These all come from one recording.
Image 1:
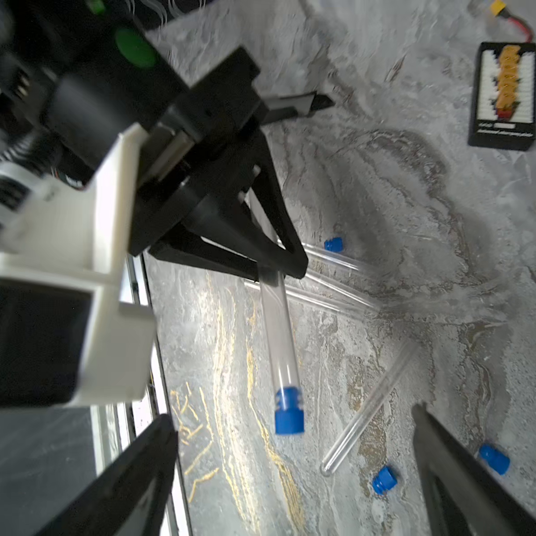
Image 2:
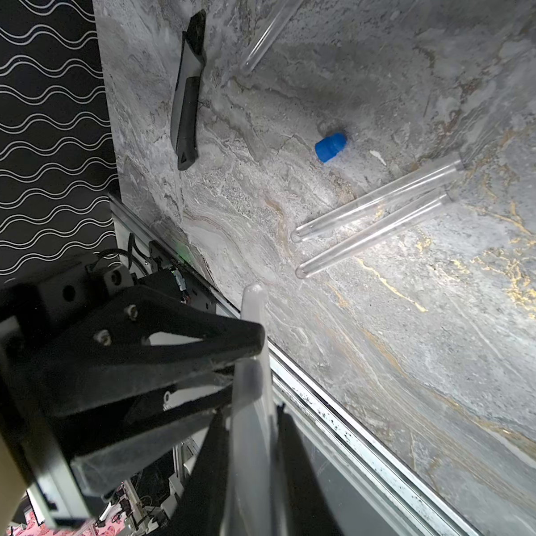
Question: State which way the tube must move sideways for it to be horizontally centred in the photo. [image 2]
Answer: Left.

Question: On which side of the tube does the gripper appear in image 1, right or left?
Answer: Left.

